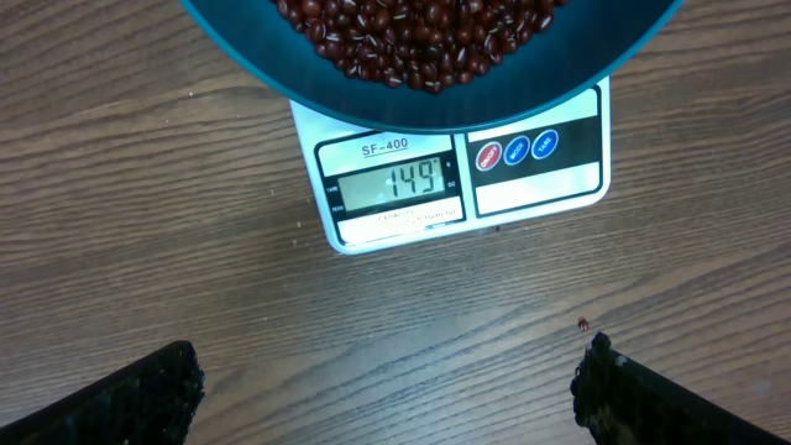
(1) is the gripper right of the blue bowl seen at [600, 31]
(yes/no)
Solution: no
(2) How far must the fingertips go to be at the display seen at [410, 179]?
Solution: From the fingertips, the distance to the display seen at [410, 179] comes to 12.3 centimeters.
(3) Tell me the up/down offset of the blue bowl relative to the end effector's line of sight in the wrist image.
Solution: In the wrist view, the vertical jog that puts the tool tip in line with the blue bowl is 7.1 centimeters up.
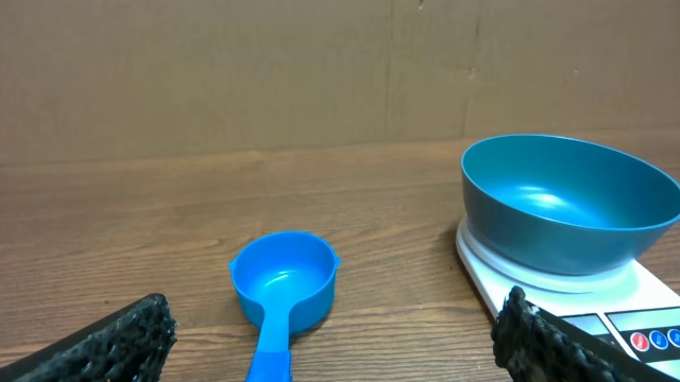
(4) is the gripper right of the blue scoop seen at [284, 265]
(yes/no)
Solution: yes
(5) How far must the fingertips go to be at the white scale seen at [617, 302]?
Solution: From the fingertips, the distance to the white scale comes to 29.8 centimeters.
